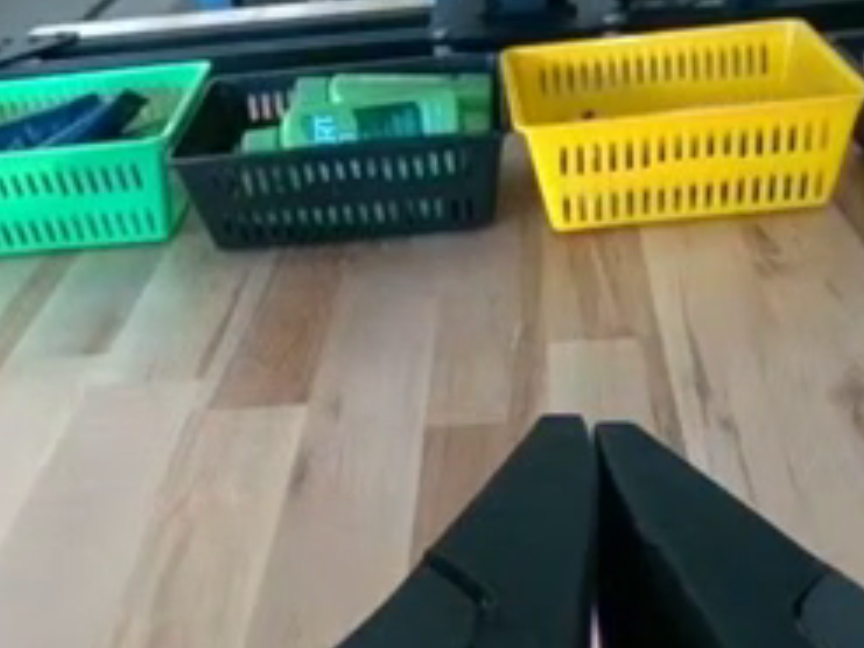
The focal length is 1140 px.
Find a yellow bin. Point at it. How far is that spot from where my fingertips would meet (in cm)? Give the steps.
Where the fingertips would meet: at (588, 492), depth ≈ 11.0 cm
Yellow bin: at (690, 124), depth ≈ 48.2 cm
Forward = object depth - fingertip depth = 48.2 - 11.0 = 37.2 cm
Right of the fingertips ≈ 7.8 cm
Down from the fingertips ≈ -9.1 cm
Straight-line distance = √(forward² + right² + down²) = √(37.2² + 7.8² + (-9.1)²) = 39.1 cm
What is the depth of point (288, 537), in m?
0.356
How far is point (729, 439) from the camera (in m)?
0.378
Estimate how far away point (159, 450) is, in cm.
40.2
